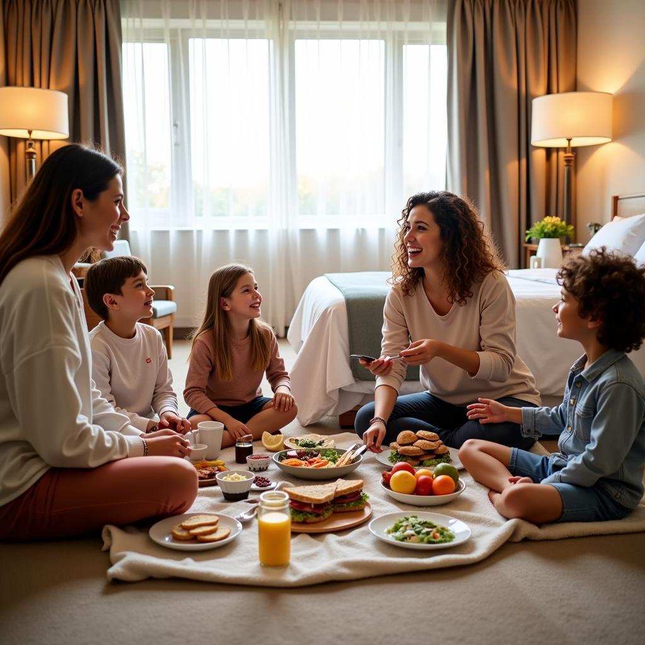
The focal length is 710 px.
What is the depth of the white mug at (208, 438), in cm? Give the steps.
Endpoints: (208, 420), (208, 460)
Physical size ≈ 13.4 cm
Apparent size = 460 - 420 = 40 px
Distance = focal length × physical size / apparent size = 710 × 13.4 / 40 = 237.8 cm
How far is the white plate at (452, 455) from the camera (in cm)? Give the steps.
Endpoints: (374, 456), (459, 459)
Physical size ≈ 28.1 cm
Apparent size = √((459 - 374)² + (459 - 456)²) = 85 px
Distance = focal length × physical size / apparent size = 710 × 28.1 / 85 = 234.7 cm
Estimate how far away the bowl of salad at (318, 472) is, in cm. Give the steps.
Endpoints: (272, 459), (362, 459)
Physical size ≈ 28.1 cm
Apparent size = 362 - 272 = 90 px
Distance = focal length × physical size / apparent size = 710 × 28.1 / 90 = 221.7 cm
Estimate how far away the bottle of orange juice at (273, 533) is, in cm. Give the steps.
Endpoints: (273, 490), (276, 567)
Physical size ≈ 17.8 cm
Apparent size = √((276 - 273)² + (567 - 490)²) = 77 px
Distance = focal length × physical size / apparent size = 710 × 17.8 / 77 = 164.1 cm
